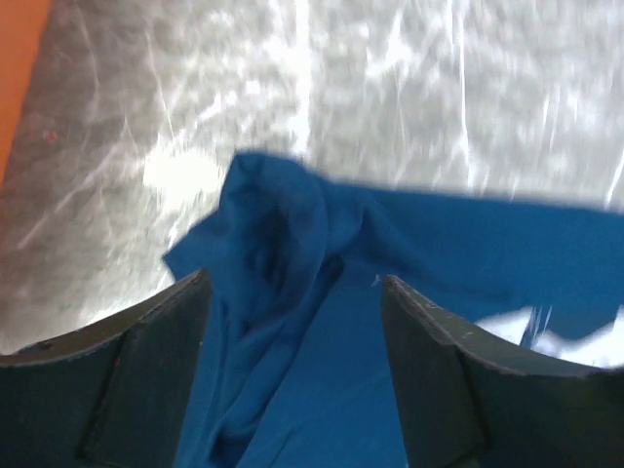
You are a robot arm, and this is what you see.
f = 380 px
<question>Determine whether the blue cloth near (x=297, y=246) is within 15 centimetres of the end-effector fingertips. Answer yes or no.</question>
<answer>yes</answer>
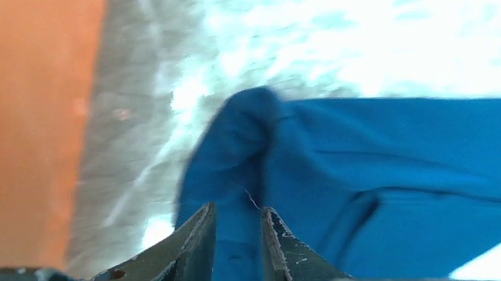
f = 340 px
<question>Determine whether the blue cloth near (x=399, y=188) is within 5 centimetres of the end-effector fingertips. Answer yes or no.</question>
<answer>no</answer>
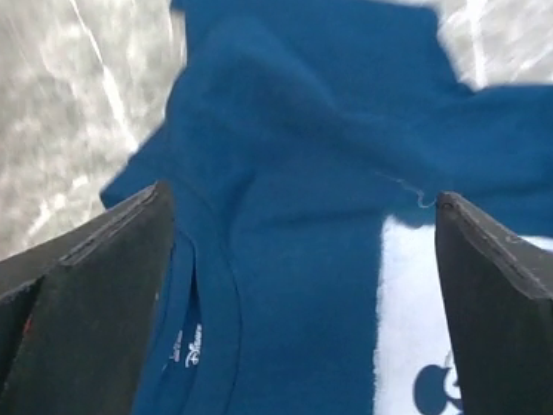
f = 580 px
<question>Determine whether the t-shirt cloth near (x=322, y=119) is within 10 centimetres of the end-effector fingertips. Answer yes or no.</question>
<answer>no</answer>
